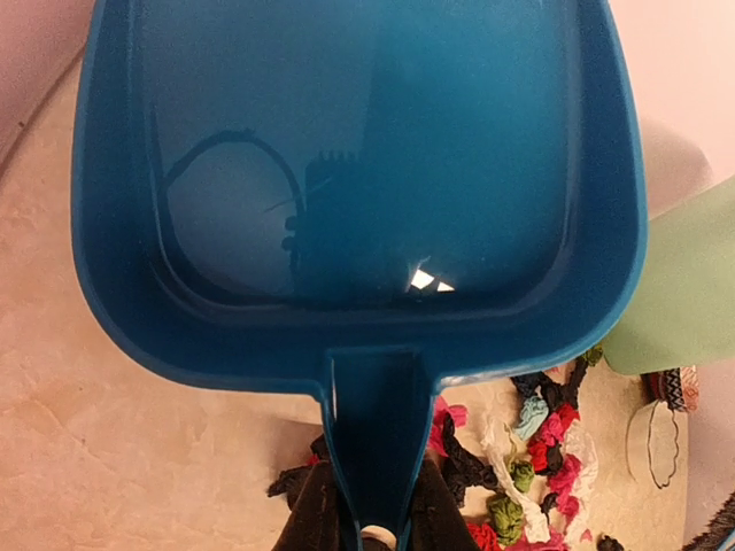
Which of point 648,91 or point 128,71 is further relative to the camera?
point 648,91

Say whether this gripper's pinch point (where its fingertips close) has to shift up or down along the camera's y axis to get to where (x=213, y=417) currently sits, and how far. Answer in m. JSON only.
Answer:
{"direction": "down", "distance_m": 0.043}

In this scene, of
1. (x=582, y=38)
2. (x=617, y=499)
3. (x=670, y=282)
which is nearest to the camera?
(x=582, y=38)

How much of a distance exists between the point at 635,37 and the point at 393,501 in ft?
1.652

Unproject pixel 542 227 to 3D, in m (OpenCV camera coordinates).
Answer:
(0.041, -0.011, 0.089)

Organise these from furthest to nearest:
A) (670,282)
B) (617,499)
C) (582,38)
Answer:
1. (617,499)
2. (670,282)
3. (582,38)

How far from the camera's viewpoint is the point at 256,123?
0.082 meters

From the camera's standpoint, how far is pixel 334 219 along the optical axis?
0.087 metres

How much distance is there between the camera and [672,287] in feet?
1.264

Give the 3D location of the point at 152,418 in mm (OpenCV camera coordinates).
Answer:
(-139, 92, 225)

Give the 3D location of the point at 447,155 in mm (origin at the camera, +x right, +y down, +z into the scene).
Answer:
(18, -27, 87)

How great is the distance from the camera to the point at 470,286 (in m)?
0.089

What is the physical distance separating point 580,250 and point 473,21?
6.1cm

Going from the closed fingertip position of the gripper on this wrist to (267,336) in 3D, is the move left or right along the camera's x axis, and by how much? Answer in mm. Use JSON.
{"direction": "left", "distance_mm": 22}

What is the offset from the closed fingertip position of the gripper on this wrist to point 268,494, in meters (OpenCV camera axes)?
(-0.069, 0.097, 0.149)

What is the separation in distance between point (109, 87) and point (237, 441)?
23.8 centimetres

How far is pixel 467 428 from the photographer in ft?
1.134

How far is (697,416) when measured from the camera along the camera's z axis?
2.147 feet

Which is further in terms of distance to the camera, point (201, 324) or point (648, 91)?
point (648, 91)

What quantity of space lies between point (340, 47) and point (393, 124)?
0.022m

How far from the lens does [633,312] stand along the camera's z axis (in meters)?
0.439

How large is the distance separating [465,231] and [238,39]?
0.069 meters

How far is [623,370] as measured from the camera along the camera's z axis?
1.598ft

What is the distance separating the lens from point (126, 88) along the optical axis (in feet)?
0.244

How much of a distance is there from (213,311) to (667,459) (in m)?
0.710

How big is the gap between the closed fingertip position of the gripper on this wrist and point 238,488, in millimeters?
192

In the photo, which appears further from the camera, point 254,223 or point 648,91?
point 648,91
